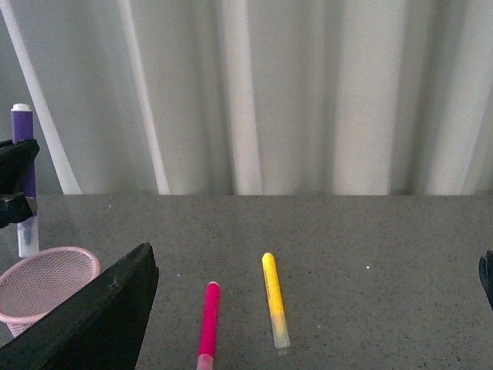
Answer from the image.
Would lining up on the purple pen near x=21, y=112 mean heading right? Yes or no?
no
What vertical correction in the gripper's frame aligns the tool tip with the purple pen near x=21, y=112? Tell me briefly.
The gripper should go 0.062 m down.
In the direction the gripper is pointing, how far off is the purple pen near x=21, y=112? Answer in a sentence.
Counting only the direction the gripper points, the purple pen near x=21, y=112 is ahead of the jaw tips by 0.249 m.
